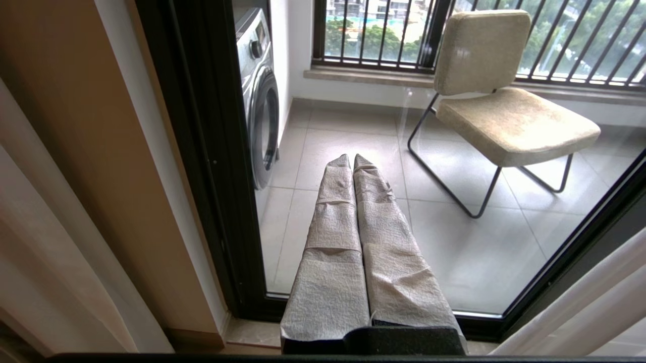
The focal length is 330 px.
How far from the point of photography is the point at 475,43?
61.27 inches

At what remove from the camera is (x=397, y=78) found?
204.9 cm

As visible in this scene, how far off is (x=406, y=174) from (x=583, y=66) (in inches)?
53.76

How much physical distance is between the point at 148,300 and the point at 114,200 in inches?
15.81

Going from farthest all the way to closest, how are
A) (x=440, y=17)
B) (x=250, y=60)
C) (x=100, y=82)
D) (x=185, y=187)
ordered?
(x=440, y=17) > (x=250, y=60) > (x=185, y=187) > (x=100, y=82)

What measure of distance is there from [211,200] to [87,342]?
408 mm

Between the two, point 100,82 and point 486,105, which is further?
point 486,105

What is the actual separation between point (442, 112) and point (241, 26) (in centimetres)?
106.2

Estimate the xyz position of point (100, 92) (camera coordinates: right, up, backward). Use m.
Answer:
(-0.332, 0.149, -0.482)

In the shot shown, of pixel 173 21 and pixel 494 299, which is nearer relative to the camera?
pixel 173 21

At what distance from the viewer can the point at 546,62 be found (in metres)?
2.018

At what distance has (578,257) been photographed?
83.6 cm

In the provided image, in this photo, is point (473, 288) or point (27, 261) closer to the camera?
point (27, 261)

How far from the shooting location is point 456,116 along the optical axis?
1559 millimetres

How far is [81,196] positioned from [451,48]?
1.549 metres

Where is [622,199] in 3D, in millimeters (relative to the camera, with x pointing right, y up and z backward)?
(645, -13, -715)

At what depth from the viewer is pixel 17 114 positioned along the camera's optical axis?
1.534 feet

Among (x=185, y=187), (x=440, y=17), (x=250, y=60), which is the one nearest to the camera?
(x=185, y=187)

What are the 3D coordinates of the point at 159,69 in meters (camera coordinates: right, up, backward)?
(-0.274, 0.203, -0.541)

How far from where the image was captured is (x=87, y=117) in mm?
510

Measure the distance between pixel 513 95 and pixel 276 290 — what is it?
5.115ft

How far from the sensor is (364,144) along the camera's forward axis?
76.79 inches

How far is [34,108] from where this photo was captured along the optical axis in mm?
505
